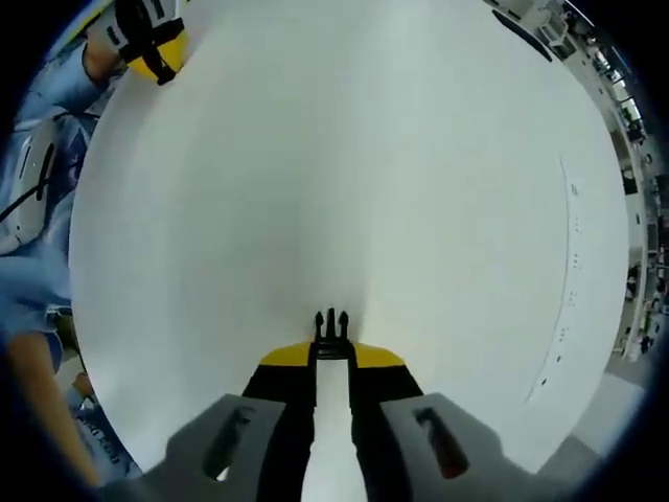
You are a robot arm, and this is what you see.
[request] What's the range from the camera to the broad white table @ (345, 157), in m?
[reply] 0.120 meters
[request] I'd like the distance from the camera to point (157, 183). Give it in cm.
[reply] 11.6 centimeters
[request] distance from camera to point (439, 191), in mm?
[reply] 122 millimeters
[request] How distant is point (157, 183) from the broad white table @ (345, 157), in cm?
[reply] 13.6 centimeters
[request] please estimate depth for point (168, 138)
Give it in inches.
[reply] 4.6 inches
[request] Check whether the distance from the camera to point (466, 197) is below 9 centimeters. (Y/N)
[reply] N
